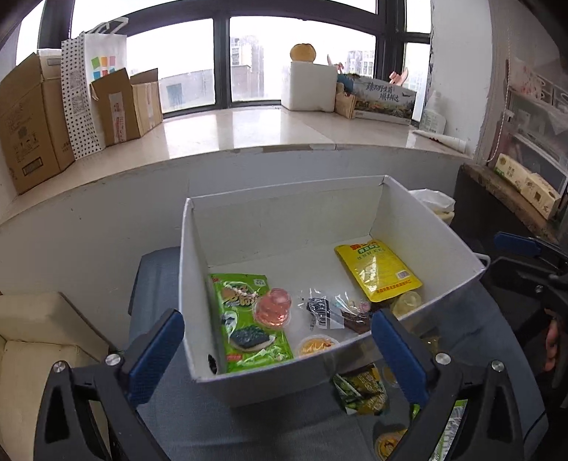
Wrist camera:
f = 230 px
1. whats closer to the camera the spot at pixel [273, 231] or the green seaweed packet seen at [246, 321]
green seaweed packet seen at [246, 321]
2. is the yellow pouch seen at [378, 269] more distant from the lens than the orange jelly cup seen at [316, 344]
Yes.
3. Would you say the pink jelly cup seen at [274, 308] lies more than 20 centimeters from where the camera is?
Yes.
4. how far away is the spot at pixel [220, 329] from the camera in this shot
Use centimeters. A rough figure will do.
21
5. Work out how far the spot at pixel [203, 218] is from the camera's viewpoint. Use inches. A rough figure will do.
10
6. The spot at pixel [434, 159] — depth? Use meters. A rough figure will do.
0.48
